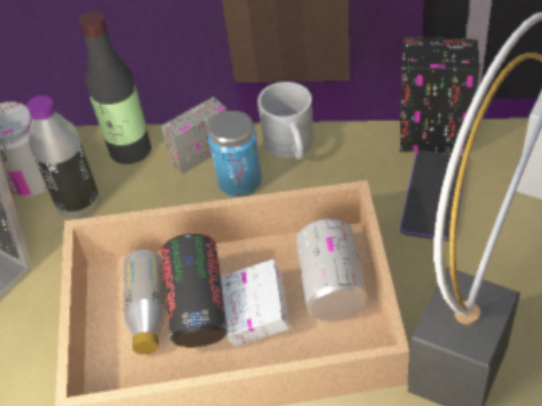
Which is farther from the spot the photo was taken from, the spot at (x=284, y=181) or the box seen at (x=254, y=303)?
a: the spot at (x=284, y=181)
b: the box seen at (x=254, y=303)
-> a: the spot at (x=284, y=181)
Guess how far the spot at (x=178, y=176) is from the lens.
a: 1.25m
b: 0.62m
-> a: 1.25m
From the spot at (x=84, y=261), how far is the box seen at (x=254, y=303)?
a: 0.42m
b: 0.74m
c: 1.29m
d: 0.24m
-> d: 0.24m
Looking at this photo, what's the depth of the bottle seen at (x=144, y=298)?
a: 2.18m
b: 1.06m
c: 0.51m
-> b: 1.06m
